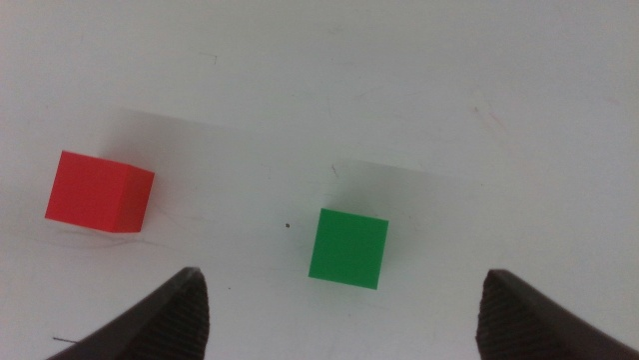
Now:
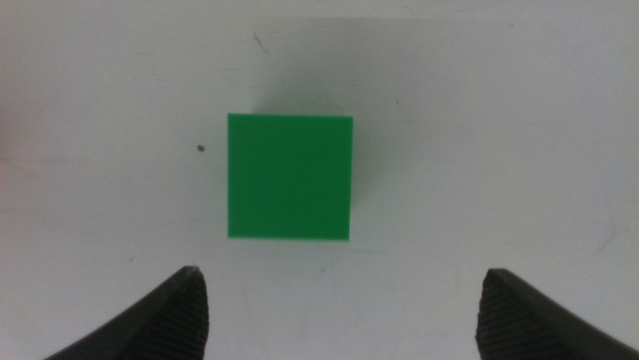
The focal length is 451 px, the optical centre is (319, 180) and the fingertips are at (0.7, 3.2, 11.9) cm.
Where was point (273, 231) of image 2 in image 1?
[334, 277]
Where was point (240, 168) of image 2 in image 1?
[323, 239]
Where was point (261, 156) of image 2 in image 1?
[336, 234]
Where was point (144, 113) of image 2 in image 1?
[257, 199]
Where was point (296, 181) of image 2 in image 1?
[352, 251]
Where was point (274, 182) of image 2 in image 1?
[340, 249]
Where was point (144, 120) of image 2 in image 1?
[256, 203]
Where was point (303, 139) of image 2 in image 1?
[360, 228]
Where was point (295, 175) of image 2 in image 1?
[352, 248]
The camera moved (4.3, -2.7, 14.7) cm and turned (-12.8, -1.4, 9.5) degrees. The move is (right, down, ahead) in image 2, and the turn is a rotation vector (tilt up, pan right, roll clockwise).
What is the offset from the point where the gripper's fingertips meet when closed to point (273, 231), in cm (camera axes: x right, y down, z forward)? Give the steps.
In image 1: (334, 277)
Lens distortion: small
Without the rotation = (334, 277) rotated by (12.8, 1.4, -9.5) degrees = (352, 171)
Disparity in x = 352 - 273 = 79 px
Pixels from centre = 352 - 319 = 33 px
Depth = (focal length × move right - pixels from centre × move ahead) / disparity = (451 × 4.3 - 33 × 14.7) / 79 = (1939.3 - 485.1) / 79 = 1454.2 / 79 = 18.4 cm
Right of the camera = (x - centre x) × depth / focal length = (273 - 319) × 18.4 / 451 = -1.9 cm
Down from the camera = (y - centre y) × depth / focal length = (231 - 180) × 18.4 / 451 = 2.1 cm
From the fingertips = (right, down, depth) - fingertips = (-1.9, 2.1, 18.4) - (0.7, 3.2, 11.9) = (-2.6, -1.1, 6.5) cm
Between the fingers? no
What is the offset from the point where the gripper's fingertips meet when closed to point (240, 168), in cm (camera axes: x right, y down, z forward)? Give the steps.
In image 1: (323, 239)
Lens distortion: small
Without the rotation = (323, 239) rotated by (12.8, 1.4, -9.5) degrees = (335, 136)
Disparity in x = 335 - 240 = 95 px
Pixels from centre = 335 - 319 = 16 px
Depth = (focal length × move right - pixels from centre × move ahead) / disparity = (451 × 4.3 - 16 × 14.7) / 95 = (1939.3 - 235.2) / 95 = 1704.1 / 95 = 17.9 cm
Right of the camera = (x - centre x) × depth / focal length = (240 - 319) × 17.9 / 451 = -3.1 cm
Down from the camera = (y - centre y) × depth / focal length = (168 - 180) × 17.9 / 451 = -0.5 cm
From the fingertips = (right, down, depth) - fingertips = (-3.1, -0.5, 17.9) - (0.7, 3.2, 11.9) = (-3.8, -3.7, 6.0) cm
Between the fingers? no
